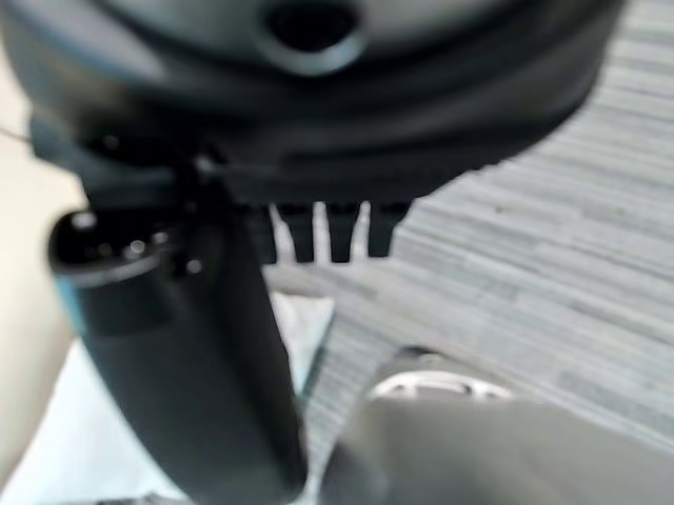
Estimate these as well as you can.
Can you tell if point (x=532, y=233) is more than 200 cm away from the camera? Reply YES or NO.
NO

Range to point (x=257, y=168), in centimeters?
6.4 cm

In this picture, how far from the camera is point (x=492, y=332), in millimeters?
659 mm

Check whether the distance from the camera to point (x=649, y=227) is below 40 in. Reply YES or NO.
YES

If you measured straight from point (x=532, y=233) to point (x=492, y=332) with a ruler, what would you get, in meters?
0.236 m

